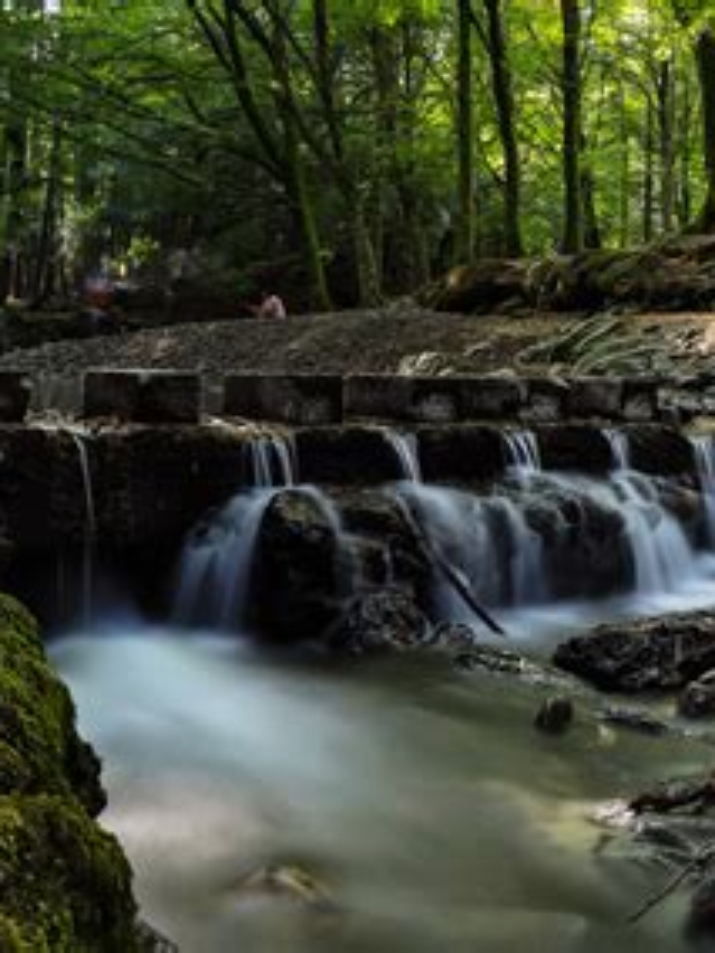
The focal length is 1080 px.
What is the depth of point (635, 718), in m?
5.078
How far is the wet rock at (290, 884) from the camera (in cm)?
340.8
